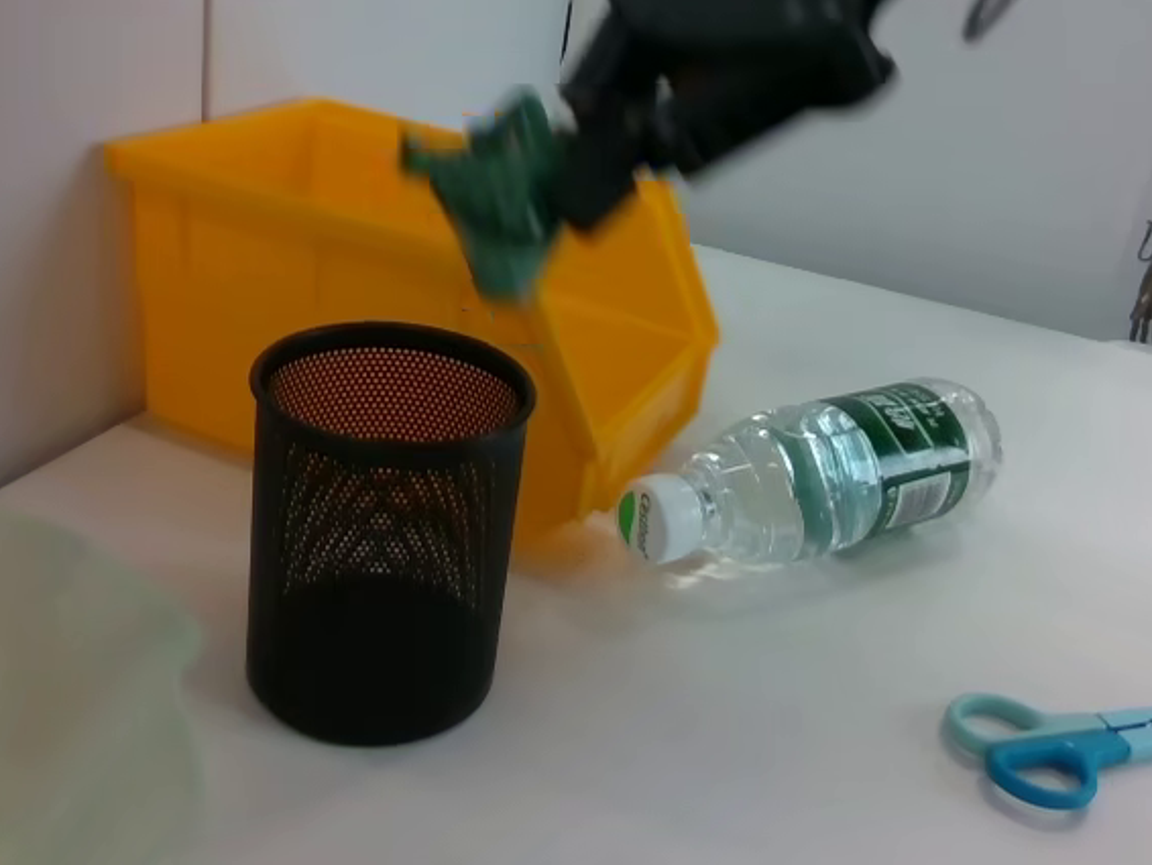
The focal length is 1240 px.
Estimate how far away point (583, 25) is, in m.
0.852
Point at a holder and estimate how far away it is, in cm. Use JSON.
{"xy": [389, 530], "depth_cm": 34.3}
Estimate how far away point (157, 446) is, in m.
0.513
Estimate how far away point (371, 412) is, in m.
0.401
